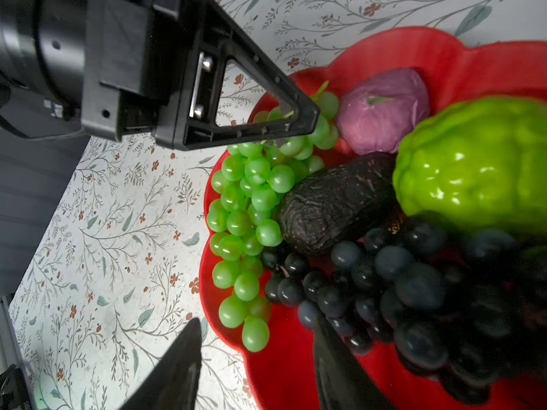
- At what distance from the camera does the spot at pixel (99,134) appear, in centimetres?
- about 8.6 centimetres
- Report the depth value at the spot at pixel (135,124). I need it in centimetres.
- about 9.8 centimetres
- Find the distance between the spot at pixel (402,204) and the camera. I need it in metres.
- about 0.132 metres
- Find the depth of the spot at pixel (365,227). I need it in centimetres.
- about 15.2 centimetres
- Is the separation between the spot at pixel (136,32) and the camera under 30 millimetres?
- no
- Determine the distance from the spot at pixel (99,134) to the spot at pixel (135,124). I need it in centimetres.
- about 1.6 centimetres
